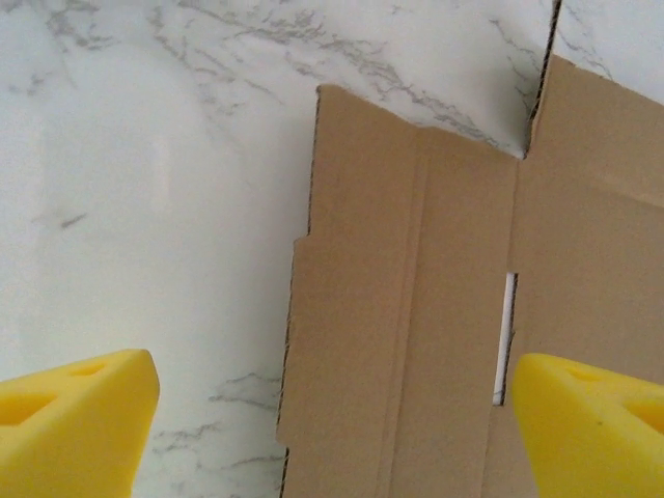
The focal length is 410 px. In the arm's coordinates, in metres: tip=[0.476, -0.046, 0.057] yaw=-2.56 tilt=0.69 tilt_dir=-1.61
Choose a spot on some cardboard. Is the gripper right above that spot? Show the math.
Cardboard: at (425, 215)
Going straight down, the gripper lands at: (278, 339)
Offset right in the image ≈ 0.059 m
Offset up in the image ≈ 0.044 m
Image right, in the arm's axes = (cos(yaw), sin(yaw)) = (cos(-2.56), sin(-2.56)) = (-0.836, -0.549)
Image up, in the arm's axes = (-sin(yaw), cos(yaw)) = (0.549, -0.836)
Move = offset right · image right + offset up · image up = 0.059 · (-0.836, -0.549) + 0.044 · (0.549, -0.836) = (-0.025, -0.069) m
Goal = tip + move = (0.476, -0.046) + (-0.025, -0.069) = (0.451, -0.115) m
Length of the move = √((-0.025)² + (-0.069)²) = 0.073 m
Lined up (within 0.02 m)? 0.073 ≥ 0.02, so no
